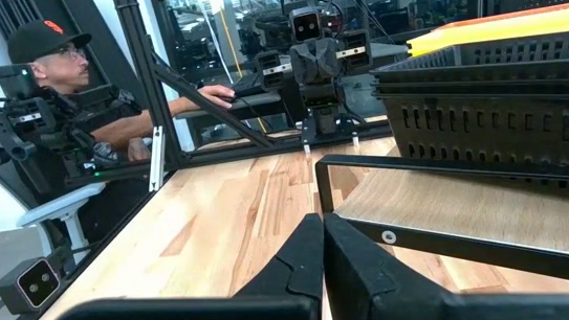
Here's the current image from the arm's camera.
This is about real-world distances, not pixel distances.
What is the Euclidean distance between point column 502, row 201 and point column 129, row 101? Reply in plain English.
A string stretched from point column 502, row 201 to point column 129, row 101 would measure 1010 millimetres.
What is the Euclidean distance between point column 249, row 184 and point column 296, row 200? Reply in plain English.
A string stretched from point column 249, row 184 to point column 296, row 200 would measure 129 millimetres.
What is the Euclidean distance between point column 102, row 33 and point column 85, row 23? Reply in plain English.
A string stretched from point column 102, row 33 to point column 85, row 23 would measure 195 millimetres.
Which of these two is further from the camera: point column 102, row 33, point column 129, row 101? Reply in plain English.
Between point column 129, row 101 and point column 102, row 33, the one that lies farther from the camera is point column 102, row 33.
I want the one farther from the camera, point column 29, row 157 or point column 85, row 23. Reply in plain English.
In this photo, of point column 29, row 157 and point column 85, row 23, the more distant one is point column 85, row 23.
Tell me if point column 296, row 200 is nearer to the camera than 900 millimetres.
yes
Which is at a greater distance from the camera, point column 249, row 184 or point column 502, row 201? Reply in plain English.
When point column 249, row 184 and point column 502, row 201 are compared by camera distance, the farther is point column 249, row 184.
